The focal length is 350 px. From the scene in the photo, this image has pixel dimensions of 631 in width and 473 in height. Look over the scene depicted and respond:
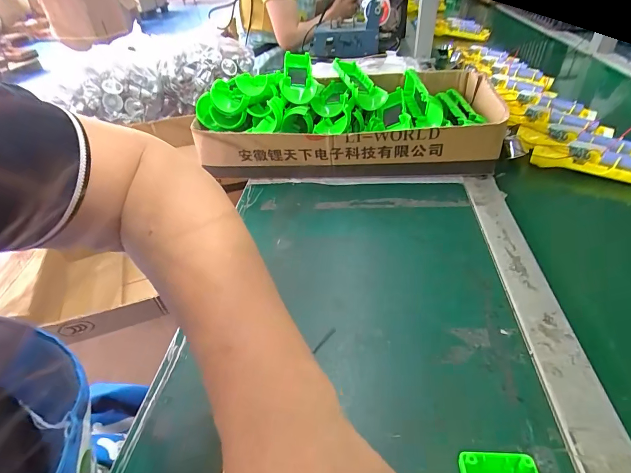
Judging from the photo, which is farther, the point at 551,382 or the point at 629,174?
the point at 629,174

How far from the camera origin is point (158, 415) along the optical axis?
10.43 inches

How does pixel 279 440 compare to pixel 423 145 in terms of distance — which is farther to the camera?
pixel 423 145

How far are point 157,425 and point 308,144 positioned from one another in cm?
34.4

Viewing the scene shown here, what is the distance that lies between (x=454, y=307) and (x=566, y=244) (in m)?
0.325

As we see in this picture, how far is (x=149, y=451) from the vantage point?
9.52 inches

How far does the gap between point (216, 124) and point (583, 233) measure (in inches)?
21.71

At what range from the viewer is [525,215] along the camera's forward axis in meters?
0.539

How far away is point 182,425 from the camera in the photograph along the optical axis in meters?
0.254

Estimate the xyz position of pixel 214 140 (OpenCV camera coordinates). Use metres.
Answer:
(-0.139, -0.133, 0.485)

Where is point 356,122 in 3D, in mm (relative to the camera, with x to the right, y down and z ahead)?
(61, -168, 522)

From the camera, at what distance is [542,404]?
0.247 meters

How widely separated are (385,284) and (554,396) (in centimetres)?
15.3

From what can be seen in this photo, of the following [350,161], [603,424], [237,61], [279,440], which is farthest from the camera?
[237,61]

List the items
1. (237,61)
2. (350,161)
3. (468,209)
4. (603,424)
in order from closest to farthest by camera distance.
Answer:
(603,424) → (468,209) → (350,161) → (237,61)

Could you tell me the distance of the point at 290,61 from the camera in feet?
2.024

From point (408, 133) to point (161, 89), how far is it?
0.883m

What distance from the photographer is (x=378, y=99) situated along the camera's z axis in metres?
0.513

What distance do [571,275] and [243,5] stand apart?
4.426 feet

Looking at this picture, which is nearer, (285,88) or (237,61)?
(285,88)

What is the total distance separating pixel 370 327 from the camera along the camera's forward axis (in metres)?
0.307

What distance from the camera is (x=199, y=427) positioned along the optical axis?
251mm

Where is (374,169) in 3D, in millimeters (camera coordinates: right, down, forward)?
(82, -92, 486)
